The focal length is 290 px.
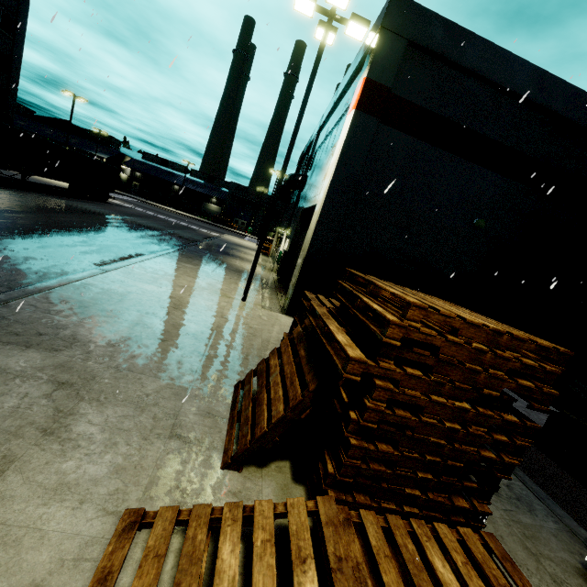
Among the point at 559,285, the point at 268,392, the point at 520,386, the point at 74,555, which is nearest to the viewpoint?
the point at 74,555

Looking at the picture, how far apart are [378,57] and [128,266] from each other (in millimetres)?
10953

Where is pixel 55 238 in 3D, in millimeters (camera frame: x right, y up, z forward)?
(-9579, 2196, 11812)

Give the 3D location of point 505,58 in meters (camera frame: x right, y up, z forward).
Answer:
(7.12, 7.88, 9.84)

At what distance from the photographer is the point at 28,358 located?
4309 mm

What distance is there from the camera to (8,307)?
541 cm

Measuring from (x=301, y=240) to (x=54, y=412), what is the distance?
44.3ft

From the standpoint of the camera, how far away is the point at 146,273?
1036cm

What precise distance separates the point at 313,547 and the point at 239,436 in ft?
4.69

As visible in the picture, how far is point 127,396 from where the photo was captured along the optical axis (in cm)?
421

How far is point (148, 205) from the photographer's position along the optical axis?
4959 centimetres

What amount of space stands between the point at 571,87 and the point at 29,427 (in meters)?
16.9

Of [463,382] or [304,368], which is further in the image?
[304,368]

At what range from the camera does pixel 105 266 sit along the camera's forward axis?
9.54 meters

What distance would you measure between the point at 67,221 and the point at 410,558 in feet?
64.6

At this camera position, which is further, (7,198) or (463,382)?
(7,198)

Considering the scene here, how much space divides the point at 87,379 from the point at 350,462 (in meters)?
3.85

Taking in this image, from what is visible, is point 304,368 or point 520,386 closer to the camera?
point 520,386

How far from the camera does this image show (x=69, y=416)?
356cm

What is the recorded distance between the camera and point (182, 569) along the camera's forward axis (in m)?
2.24

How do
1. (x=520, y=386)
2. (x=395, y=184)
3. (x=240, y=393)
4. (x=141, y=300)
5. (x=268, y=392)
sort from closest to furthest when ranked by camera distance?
(x=520, y=386) → (x=268, y=392) → (x=240, y=393) → (x=141, y=300) → (x=395, y=184)

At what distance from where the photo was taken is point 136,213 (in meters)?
31.7

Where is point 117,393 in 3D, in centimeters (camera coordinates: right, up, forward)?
(-252, -143, 422)
